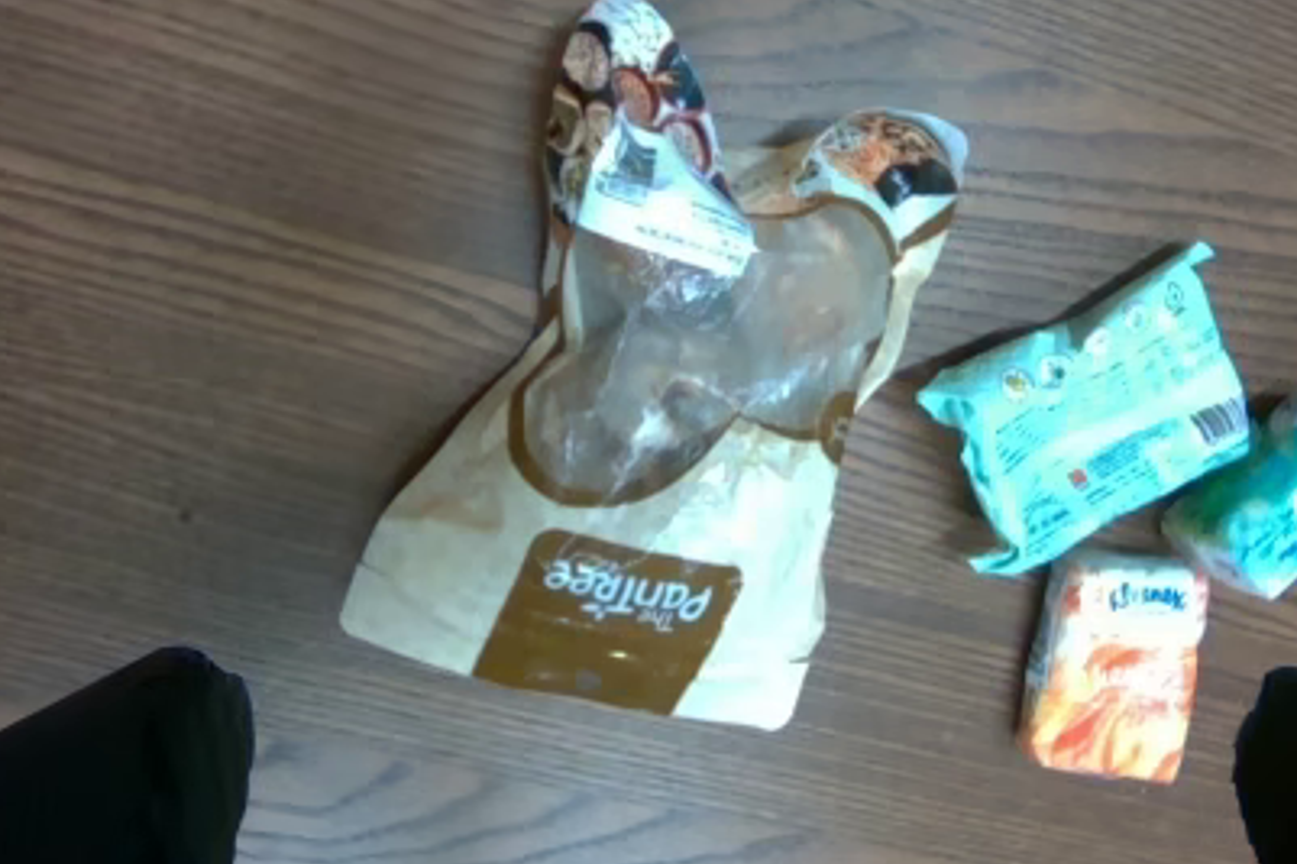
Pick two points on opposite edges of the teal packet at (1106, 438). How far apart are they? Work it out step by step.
Real size ≈ 6.9 cm
Endpoints: (1051, 328), (1140, 504)
Apparent size = √((1140 − 1051)² + (504 − 328)²) = 197 px
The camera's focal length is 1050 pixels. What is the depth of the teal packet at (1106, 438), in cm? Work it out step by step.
Depth = focal length × real size ÷ apparent size = 1050 × 6.9 ÷ 197 = 36.8 cm
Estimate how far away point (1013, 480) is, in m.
0.341
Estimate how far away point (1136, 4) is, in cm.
37.1
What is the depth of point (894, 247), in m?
0.325
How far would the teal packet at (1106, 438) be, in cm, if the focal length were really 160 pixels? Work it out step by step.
Depth = focal length × real size ÷ apparent size = 160 × 6.9 ÷ 197 = 5.6 cm
